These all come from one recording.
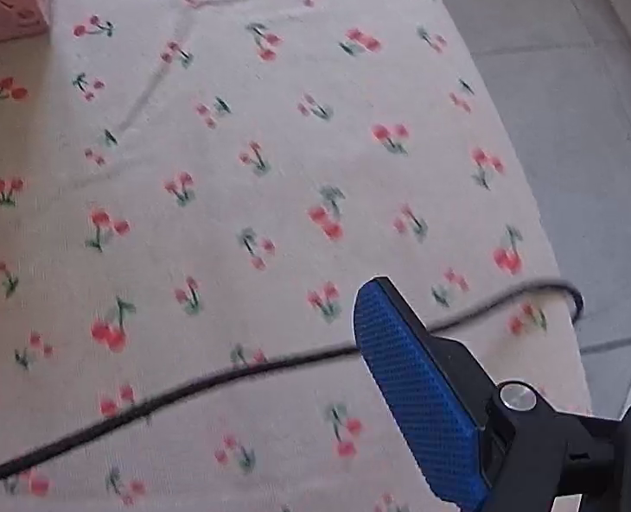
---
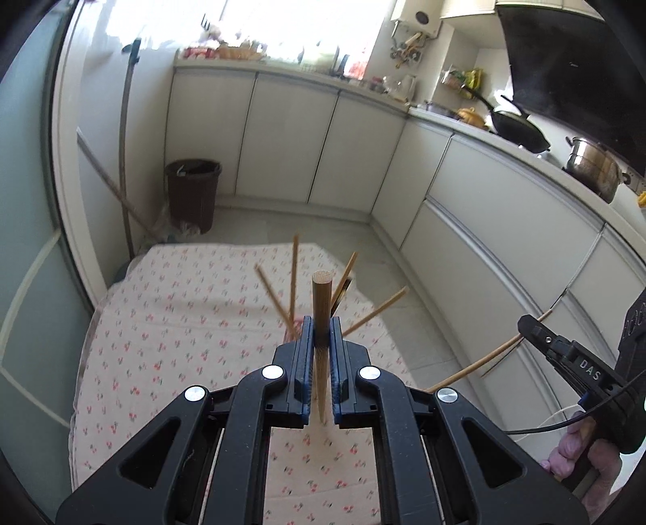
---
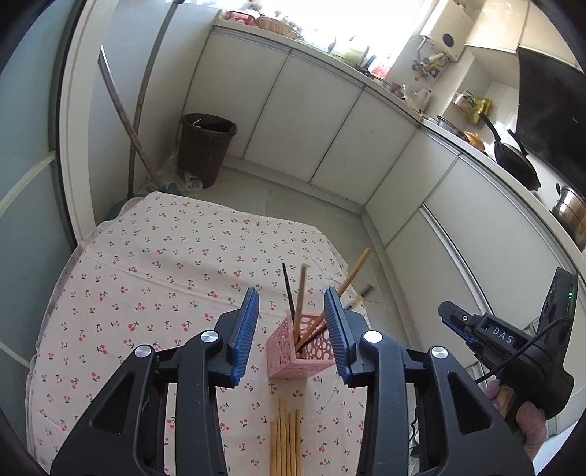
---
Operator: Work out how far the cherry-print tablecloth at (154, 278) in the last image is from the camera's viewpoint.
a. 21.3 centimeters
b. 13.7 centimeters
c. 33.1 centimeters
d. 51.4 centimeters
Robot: c
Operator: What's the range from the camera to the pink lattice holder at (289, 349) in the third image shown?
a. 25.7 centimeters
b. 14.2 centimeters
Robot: a
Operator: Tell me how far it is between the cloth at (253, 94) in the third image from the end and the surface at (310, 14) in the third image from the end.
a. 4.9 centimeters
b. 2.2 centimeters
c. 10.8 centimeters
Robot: a
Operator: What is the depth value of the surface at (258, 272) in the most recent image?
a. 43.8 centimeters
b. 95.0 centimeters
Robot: a
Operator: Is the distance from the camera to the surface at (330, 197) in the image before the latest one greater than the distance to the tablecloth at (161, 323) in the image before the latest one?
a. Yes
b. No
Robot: a
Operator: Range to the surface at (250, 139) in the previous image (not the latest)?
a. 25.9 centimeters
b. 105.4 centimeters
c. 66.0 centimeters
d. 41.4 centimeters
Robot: b
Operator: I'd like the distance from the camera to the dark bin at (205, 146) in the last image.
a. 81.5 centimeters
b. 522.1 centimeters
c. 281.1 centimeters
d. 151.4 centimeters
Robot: a
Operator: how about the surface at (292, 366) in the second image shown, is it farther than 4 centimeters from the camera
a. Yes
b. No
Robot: a
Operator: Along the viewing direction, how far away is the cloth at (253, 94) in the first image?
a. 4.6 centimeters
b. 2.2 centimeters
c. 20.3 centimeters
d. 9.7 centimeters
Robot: c
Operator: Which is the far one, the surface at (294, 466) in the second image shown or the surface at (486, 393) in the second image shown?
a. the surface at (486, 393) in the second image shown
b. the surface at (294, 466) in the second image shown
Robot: a
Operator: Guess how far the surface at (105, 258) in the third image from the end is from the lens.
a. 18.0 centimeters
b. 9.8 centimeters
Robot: a
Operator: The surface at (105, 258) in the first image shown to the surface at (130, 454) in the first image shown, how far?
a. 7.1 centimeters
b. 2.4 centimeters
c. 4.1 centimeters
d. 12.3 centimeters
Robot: a
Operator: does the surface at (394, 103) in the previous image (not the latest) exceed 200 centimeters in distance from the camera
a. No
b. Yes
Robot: a
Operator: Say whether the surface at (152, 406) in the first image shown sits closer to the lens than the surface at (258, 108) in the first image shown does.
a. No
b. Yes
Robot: b
